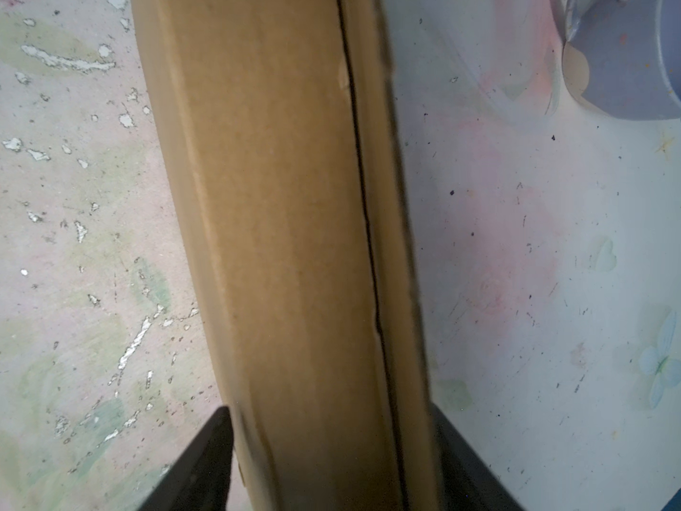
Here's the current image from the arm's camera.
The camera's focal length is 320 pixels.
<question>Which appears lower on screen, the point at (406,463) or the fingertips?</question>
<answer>the point at (406,463)</answer>
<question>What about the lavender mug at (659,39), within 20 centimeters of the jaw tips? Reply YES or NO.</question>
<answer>NO</answer>
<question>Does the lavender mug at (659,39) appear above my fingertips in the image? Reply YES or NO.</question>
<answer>YES</answer>
